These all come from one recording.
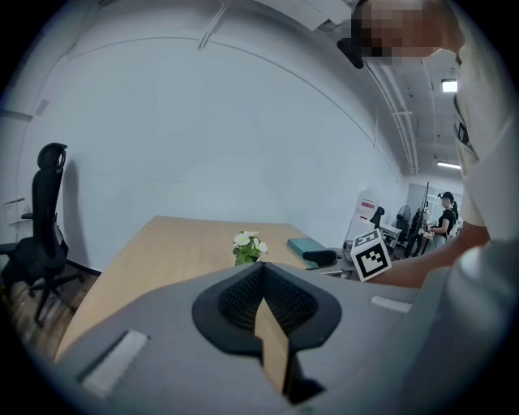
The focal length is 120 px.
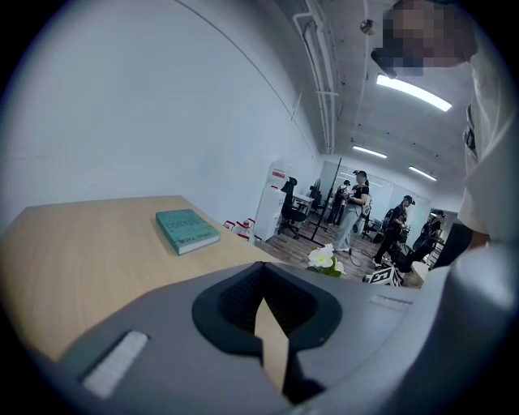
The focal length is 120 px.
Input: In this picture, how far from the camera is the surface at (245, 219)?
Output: 172.0 cm
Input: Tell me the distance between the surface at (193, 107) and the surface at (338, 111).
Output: 386.4 cm
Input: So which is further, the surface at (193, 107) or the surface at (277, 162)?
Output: the surface at (277, 162)
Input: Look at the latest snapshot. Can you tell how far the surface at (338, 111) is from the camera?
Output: 262.2 cm
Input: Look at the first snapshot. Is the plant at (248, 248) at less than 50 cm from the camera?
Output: yes
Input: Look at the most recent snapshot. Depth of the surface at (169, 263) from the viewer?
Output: 26.9 cm
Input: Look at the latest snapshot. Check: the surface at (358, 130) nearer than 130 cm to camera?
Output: no
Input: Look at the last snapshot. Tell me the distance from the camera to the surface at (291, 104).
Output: 159.4 cm
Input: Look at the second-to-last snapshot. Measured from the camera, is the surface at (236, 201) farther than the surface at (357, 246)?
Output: yes
